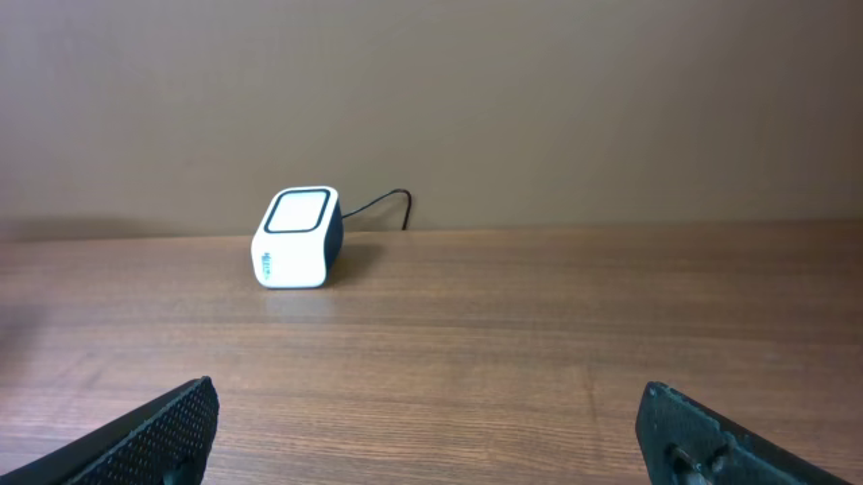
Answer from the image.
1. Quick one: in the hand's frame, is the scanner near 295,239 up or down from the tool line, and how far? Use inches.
down by 5.4
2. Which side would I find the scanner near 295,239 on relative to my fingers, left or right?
left
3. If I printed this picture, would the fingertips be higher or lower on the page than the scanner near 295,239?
lower
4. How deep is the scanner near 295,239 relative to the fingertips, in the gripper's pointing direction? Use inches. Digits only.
15.3
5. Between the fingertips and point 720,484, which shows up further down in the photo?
point 720,484
